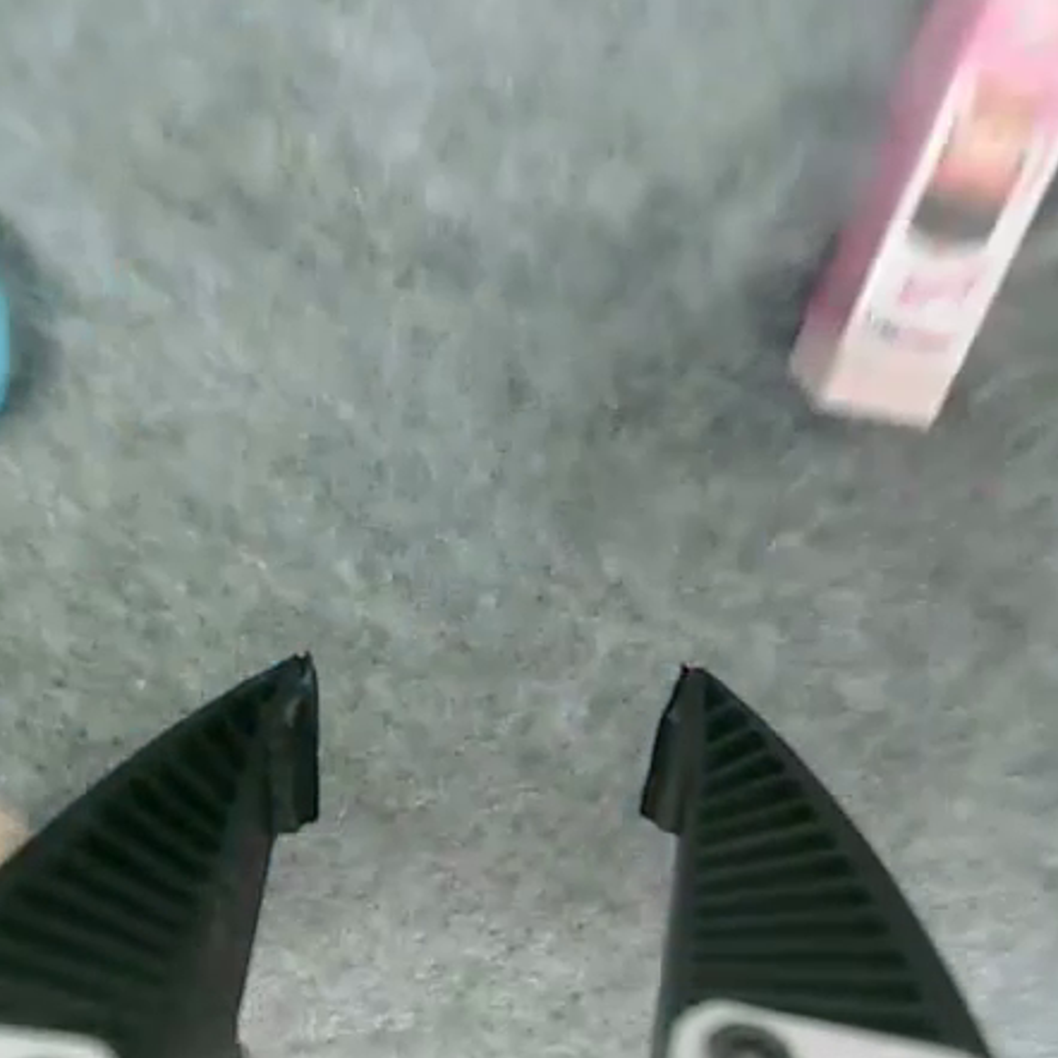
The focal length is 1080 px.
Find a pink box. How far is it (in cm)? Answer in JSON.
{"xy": [1018, 41], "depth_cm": 12.5}
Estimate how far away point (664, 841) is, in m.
0.198
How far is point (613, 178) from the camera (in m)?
0.146
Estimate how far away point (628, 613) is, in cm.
17.5
